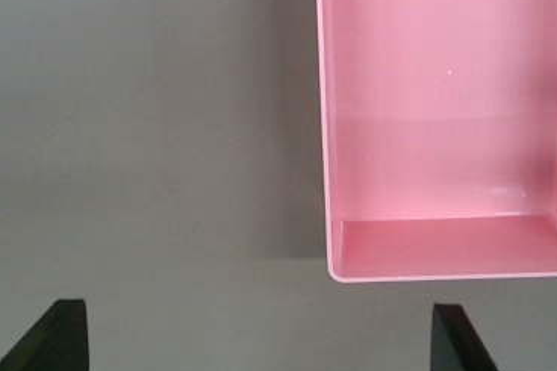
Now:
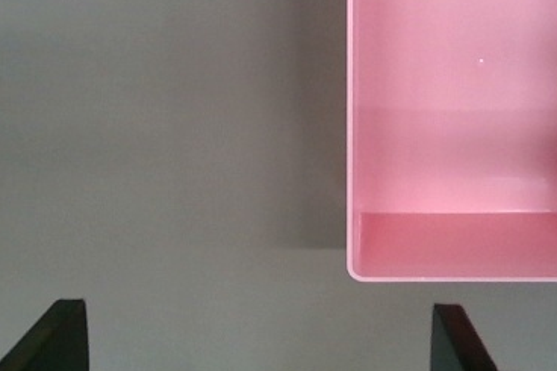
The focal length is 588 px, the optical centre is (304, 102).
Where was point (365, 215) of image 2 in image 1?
[346, 223]
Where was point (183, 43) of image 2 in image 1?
[171, 63]
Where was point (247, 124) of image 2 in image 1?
[232, 139]
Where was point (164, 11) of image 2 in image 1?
[152, 34]
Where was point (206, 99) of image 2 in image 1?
[193, 116]
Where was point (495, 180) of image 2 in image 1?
[469, 186]
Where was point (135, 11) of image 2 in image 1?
[125, 35]
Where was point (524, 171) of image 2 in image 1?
[496, 177]
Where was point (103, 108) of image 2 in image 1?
[96, 127]
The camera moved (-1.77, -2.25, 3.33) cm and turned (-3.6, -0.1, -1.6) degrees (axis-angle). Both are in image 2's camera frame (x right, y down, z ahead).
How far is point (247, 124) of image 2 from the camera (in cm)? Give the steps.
In image 1: (232, 139)
Lens distortion: small
Corrected for the turn = (232, 139) rotated by (3.6, 0.1, 1.6) degrees = (233, 100)
Shift in y = 100 − 124 = -24 px
Pixels from centre = 100 − 102 = -2 px
Depth = (focal length × move down − pixels from centre × move ahead) / shift = (588 × (-2.25) − (-2) × 3.33) / (-24) = (-1323 − (-6.66)) / (-24) = -1316.34 / (-24) = 54.8 cm
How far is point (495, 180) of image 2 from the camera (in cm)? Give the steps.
In image 1: (469, 186)
Lens distortion: small
Corrected for the turn = (469, 186) rotated by (3.6, 0.1, 1.6) degrees = (467, 153)
Shift in x = 467 − 495 = -28 px
Pixels from centre = 467 − 304 = 163 px
Depth = (focal length × move right − pixels from centre × move ahead) / shift = (588 × (-1.77) − 163 × 3.33) / (-28) = (-1040.76 − 542.79) / (-28) = -1583.55 / (-28) = 56.6 cm
